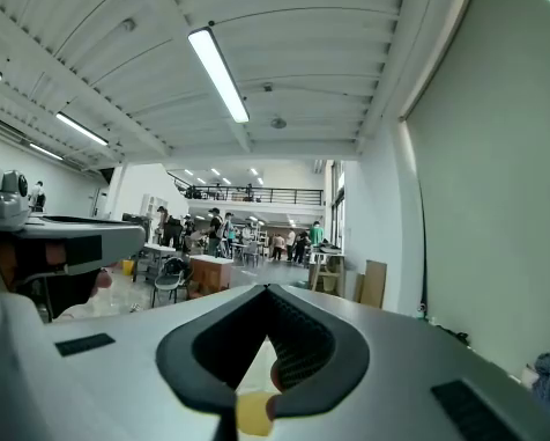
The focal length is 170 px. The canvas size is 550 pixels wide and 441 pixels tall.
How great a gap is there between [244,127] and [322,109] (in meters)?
1.261

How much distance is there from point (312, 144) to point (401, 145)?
1547 millimetres

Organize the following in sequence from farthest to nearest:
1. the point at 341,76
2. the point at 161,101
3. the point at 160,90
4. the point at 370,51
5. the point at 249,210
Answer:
the point at 249,210
the point at 161,101
the point at 160,90
the point at 341,76
the point at 370,51

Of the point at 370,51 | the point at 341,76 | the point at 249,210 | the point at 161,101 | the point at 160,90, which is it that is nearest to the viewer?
the point at 370,51

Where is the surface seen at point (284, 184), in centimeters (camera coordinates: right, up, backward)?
(29.5, 105.3, -504.6)

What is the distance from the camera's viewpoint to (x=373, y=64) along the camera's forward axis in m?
1.224

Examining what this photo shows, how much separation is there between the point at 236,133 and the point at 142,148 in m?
2.723

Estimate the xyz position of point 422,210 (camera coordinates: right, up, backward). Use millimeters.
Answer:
(1444, 65, -1435)

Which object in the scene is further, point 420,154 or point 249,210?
point 249,210

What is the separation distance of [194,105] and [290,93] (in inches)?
54.26

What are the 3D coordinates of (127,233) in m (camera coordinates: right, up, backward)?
(-0.118, -0.013, -0.114)

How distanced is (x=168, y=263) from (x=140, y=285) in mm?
1039

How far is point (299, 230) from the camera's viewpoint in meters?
5.007

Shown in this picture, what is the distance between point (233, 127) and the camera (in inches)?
89.97

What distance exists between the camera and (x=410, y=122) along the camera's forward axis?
4.776 feet

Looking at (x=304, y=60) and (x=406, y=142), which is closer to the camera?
(x=304, y=60)

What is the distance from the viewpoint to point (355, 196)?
3092 mm

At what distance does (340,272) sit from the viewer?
8.827ft

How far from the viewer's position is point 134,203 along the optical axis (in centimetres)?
389.4

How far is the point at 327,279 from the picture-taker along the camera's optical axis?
3370mm

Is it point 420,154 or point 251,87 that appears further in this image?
point 251,87

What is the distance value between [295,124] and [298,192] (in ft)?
9.050

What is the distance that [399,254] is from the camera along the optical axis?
1.477 m
